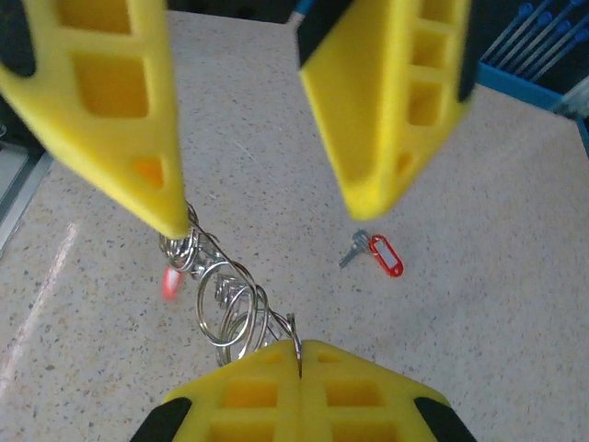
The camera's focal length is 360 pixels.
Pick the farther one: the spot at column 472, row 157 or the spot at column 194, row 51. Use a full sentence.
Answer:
Comparing how far the spot at column 472, row 157 and the spot at column 194, row 51 are from the camera, the farther is the spot at column 472, row 157.
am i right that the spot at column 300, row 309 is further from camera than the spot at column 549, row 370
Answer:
No.
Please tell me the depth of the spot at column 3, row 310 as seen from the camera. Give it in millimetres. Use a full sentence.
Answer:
The depth at the spot at column 3, row 310 is 255 millimetres.
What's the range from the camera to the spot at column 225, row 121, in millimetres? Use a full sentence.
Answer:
The spot at column 225, row 121 sits 390 millimetres from the camera.
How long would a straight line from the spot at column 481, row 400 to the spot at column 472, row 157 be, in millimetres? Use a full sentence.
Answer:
The distance from the spot at column 481, row 400 to the spot at column 472, row 157 is 308 millimetres.
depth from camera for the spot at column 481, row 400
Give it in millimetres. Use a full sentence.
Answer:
The z-distance from the camera to the spot at column 481, row 400 is 339 millimetres.
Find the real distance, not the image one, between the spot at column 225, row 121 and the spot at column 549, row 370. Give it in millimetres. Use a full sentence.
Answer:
The distance from the spot at column 225, row 121 to the spot at column 549, row 370 is 438 millimetres.
